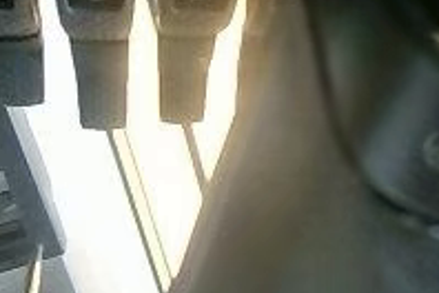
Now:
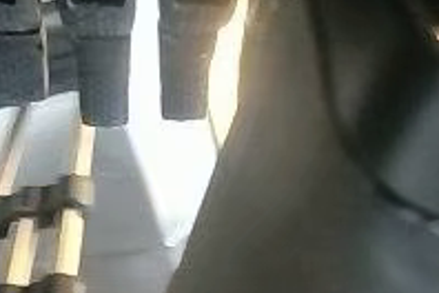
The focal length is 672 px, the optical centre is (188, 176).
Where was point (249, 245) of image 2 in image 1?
on the gripper
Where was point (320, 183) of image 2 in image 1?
on the gripper
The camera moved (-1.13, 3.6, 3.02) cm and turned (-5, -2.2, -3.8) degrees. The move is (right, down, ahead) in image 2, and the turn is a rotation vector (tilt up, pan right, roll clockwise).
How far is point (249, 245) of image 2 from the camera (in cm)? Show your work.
In image 1: it moves with the camera, so can't triangulate
Estimated depth ≈ 5.7 cm
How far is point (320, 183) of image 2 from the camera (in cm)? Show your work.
In image 1: it moves with the camera, so can't triangulate
Estimated depth ≈ 5.0 cm
